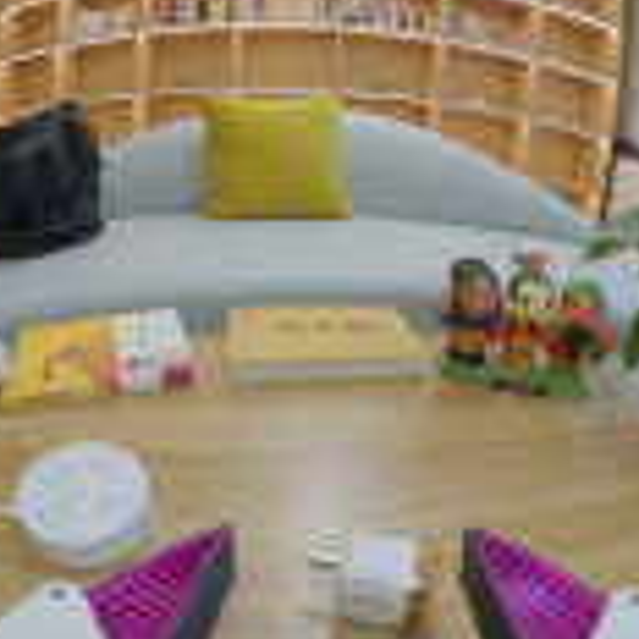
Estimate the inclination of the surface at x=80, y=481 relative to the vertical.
87 deg
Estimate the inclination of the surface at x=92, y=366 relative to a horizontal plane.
1 deg
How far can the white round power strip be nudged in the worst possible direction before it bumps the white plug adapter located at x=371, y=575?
13.1 cm
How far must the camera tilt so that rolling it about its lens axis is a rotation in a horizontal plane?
65 deg
